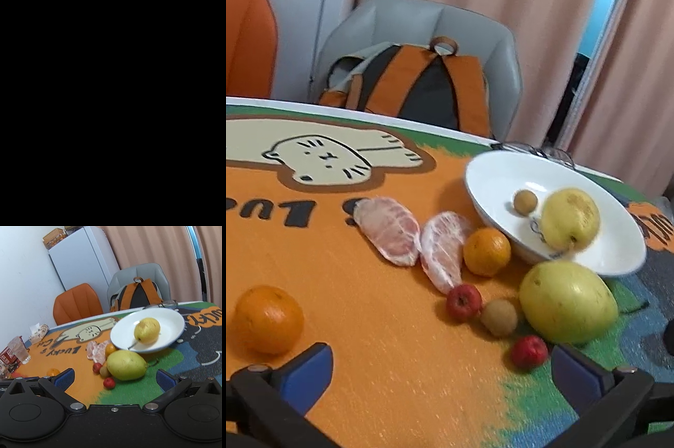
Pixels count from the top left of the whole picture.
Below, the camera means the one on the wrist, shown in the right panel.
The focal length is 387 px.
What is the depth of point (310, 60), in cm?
95.8
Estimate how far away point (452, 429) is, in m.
0.215
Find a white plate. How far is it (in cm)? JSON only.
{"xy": [499, 179], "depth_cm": 41.7}
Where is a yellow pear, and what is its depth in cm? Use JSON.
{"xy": [570, 217], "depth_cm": 33.0}
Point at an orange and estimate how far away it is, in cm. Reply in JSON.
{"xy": [486, 252], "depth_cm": 30.5}
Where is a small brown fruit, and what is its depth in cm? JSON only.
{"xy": [524, 199], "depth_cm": 39.6}
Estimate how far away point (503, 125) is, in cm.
81.5
